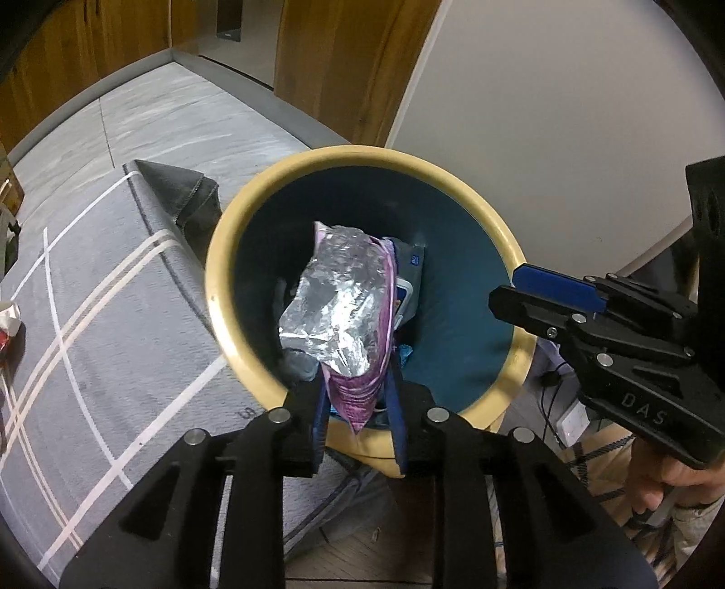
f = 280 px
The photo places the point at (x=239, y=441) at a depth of 6.3 cm.
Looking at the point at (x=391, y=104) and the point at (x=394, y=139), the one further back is the point at (x=391, y=104).
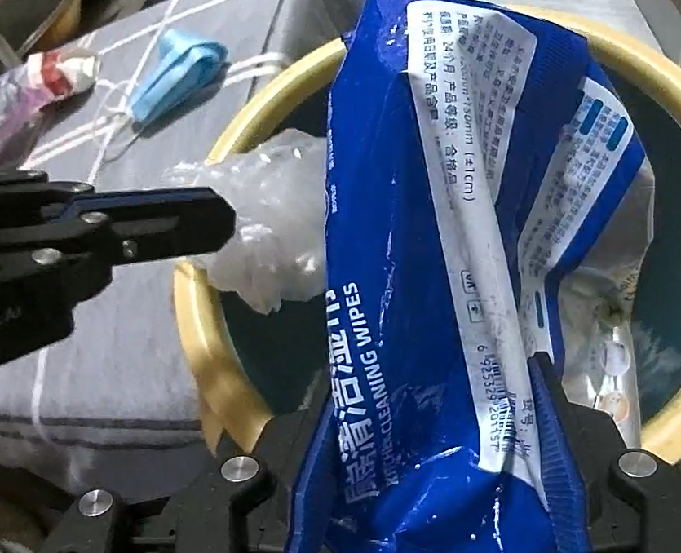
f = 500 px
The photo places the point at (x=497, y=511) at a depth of 9.4 cm.
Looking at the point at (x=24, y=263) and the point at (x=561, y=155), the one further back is the point at (x=561, y=155).
